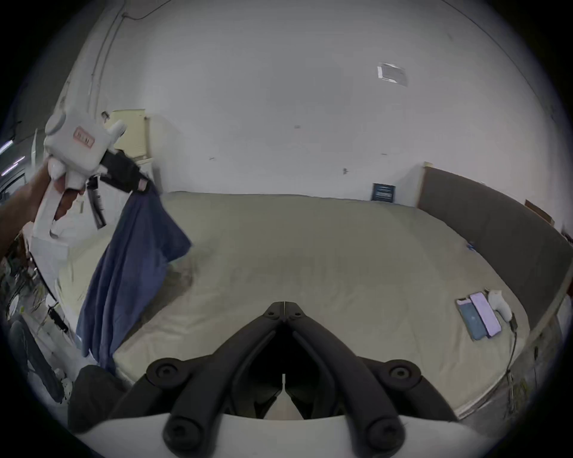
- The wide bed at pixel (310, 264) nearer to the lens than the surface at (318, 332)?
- no
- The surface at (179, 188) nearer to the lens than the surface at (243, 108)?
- no
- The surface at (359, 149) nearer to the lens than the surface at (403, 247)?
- no
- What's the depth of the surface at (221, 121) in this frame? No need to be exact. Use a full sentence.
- The distance between the lens and the surface at (221, 121) is 1.01 m.
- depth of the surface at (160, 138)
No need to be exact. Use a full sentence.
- The range from the camera to the surface at (160, 138) is 1.10 m.
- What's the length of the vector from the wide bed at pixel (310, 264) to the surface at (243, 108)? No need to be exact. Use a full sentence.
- The straight-line distance between the wide bed at pixel (310, 264) and the surface at (243, 108) is 1.12 m.
